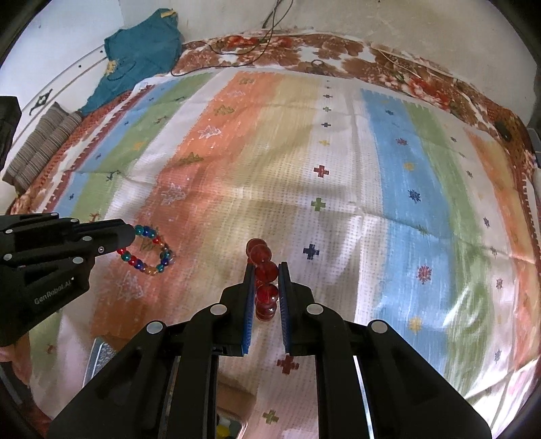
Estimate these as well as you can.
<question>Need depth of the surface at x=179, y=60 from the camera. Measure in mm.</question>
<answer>549 mm</answer>
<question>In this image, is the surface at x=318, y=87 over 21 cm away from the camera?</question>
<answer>yes</answer>
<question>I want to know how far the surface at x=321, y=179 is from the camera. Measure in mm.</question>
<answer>252 mm</answer>
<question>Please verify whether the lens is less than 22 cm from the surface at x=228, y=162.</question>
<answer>no</answer>
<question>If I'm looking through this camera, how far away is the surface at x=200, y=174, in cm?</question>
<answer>27.2 cm</answer>
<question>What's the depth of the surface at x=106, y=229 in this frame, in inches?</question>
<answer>4.6 in</answer>
